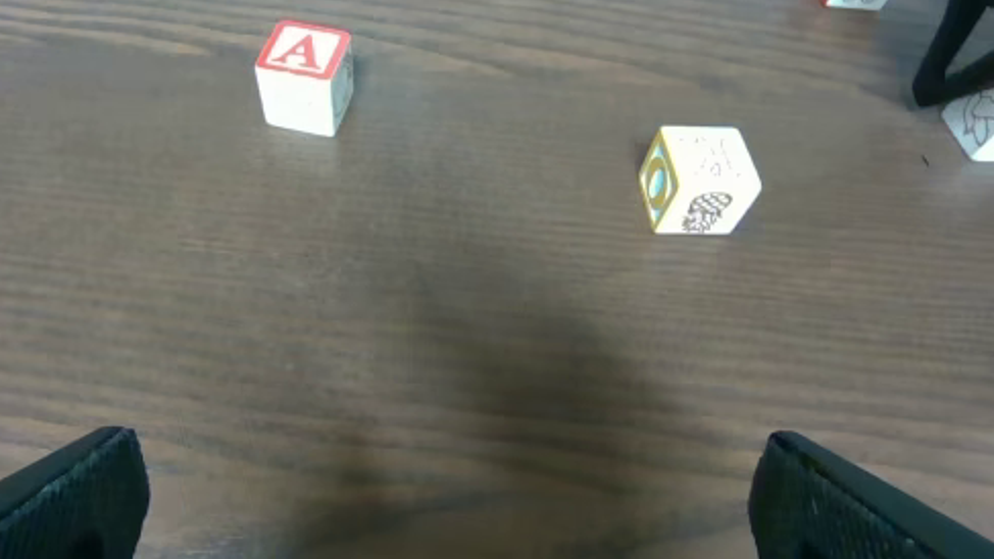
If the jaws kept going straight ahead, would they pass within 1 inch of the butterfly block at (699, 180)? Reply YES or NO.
NO
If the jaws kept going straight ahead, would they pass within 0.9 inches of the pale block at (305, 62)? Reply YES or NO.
NO
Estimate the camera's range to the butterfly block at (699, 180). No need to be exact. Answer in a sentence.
From where the picture was taken, the butterfly block at (699, 180) is about 9 inches away.
